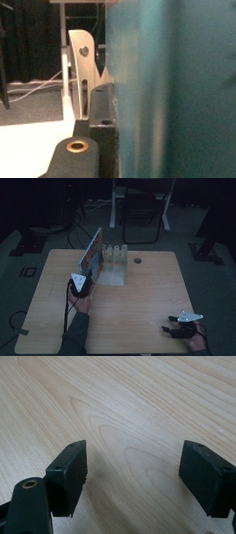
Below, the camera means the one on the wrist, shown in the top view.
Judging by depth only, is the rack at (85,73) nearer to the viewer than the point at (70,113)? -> Yes.
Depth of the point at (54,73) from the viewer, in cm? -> 203.6 centimeters.
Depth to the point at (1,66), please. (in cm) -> 138.1 centimeters.
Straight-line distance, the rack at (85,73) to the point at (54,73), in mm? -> 1832 millimeters.
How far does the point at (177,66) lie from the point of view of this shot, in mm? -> 40 millimeters.
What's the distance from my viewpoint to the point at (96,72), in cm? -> 28.1 centimeters.
